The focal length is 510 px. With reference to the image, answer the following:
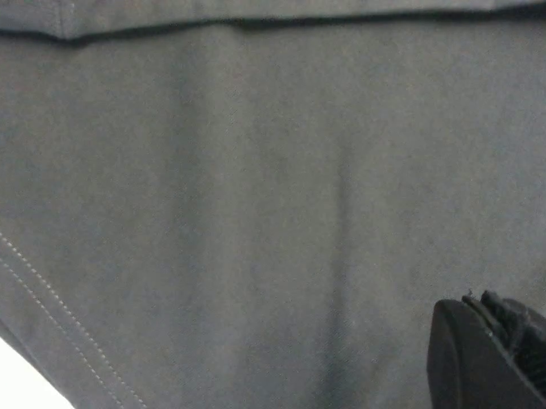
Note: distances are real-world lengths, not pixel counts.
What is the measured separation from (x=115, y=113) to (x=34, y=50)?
0.04 m

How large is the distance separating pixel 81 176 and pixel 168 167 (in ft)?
0.10

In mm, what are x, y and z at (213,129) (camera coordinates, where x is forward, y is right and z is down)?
(190, -22, -28)

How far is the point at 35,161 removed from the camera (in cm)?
19.0

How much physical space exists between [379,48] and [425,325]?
0.11 m

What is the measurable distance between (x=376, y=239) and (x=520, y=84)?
0.09 m

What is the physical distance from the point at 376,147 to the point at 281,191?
0.04m

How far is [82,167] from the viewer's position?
19.0 cm

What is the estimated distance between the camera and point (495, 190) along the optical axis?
0.21 m

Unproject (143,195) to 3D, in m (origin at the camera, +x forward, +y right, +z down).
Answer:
(0.190, -0.048, -0.003)

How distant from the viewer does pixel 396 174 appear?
0.661 feet

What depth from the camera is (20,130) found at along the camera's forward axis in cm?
18.9

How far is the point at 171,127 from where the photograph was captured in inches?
7.49

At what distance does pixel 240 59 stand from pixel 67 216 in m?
0.09

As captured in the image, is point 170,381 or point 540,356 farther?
point 170,381

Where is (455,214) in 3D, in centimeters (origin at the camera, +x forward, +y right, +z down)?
(20.5, 7.3, 0.4)

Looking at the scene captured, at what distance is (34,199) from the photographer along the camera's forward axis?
0.19 metres

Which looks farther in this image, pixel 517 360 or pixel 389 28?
pixel 389 28

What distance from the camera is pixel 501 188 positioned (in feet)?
0.68

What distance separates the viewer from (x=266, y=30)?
0.644 ft

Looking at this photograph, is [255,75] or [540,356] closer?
[540,356]
